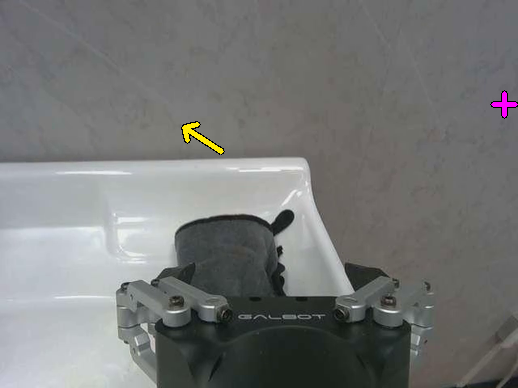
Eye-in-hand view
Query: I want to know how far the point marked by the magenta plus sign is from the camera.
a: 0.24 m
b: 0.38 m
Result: b
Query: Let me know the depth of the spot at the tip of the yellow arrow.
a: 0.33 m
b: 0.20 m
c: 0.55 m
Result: a
